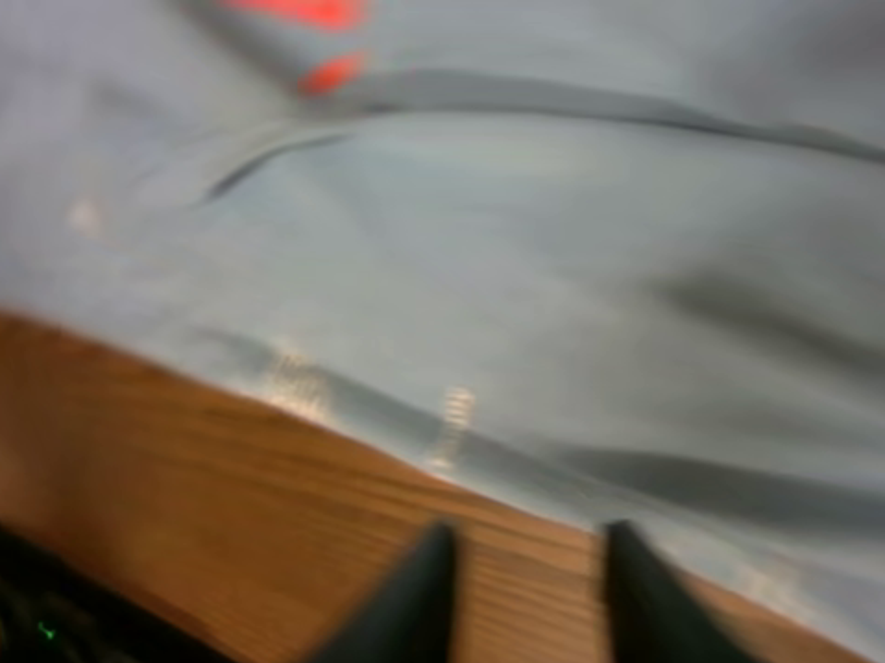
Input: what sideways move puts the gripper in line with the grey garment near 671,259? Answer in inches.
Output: Right 1.7 inches
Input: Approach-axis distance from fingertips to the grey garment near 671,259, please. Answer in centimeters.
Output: 10.5 centimeters
